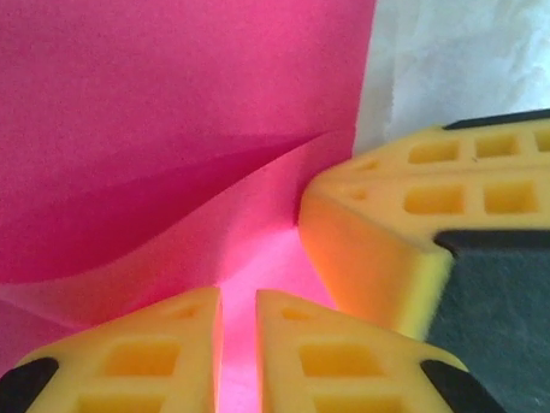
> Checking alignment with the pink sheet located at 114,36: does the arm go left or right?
left
